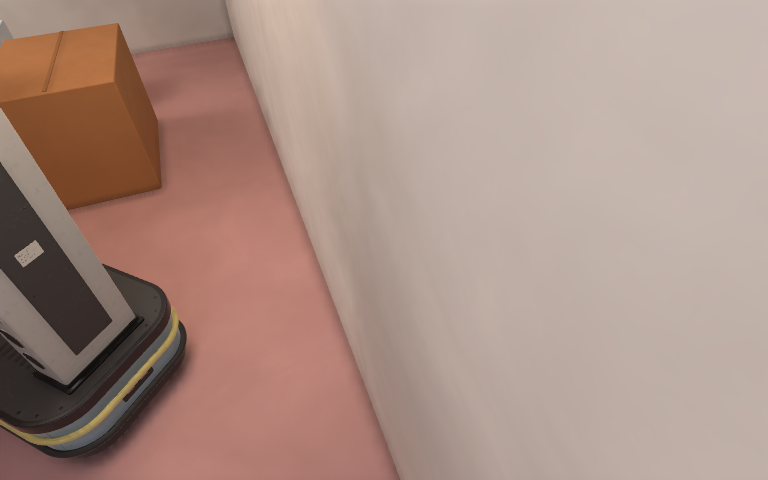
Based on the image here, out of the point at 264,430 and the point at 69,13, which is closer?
the point at 264,430

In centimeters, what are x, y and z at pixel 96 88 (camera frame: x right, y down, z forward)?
(-100.7, -53.1, 170.5)

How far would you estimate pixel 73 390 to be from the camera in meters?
1.102

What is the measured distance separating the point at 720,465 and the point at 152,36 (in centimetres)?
350.7

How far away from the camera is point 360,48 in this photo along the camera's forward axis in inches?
20.73

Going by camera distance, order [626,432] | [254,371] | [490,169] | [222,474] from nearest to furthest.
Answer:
[626,432]
[490,169]
[222,474]
[254,371]

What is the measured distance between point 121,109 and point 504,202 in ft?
6.078

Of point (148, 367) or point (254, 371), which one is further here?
point (254, 371)

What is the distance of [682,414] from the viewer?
21.2cm

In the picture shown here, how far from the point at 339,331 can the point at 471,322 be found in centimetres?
110.8

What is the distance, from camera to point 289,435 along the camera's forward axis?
1.267 meters

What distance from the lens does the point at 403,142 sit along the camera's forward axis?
0.474 m

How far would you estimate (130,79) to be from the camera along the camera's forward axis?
2.021 metres

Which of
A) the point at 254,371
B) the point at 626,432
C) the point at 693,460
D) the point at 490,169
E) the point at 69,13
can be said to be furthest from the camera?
the point at 69,13

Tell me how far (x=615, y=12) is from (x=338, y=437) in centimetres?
124.4

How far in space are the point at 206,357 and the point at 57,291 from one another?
1.709 ft

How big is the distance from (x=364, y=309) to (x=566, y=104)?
31.69 inches

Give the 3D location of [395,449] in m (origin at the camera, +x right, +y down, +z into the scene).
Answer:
(0.026, 0.482, 1.120)

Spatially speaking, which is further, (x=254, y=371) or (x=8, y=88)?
(x=8, y=88)

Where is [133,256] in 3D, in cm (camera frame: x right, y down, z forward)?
(-90.6, 6.0, 176.0)

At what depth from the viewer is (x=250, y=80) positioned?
8.960ft

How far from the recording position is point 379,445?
4.069ft

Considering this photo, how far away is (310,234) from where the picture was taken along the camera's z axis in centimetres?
172.6
